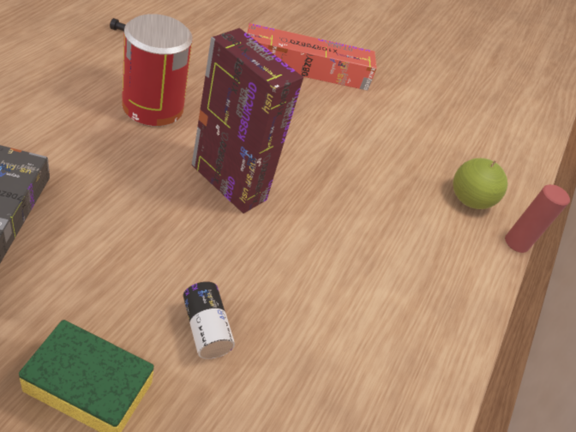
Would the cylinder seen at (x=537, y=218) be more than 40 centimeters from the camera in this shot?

Yes.

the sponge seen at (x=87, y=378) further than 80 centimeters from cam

No.

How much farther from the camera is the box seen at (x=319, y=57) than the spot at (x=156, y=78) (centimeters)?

About 17.1 centimeters.

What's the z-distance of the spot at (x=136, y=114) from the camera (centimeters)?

About 69.1 centimeters.

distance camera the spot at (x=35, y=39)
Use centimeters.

About 76.6 centimeters.

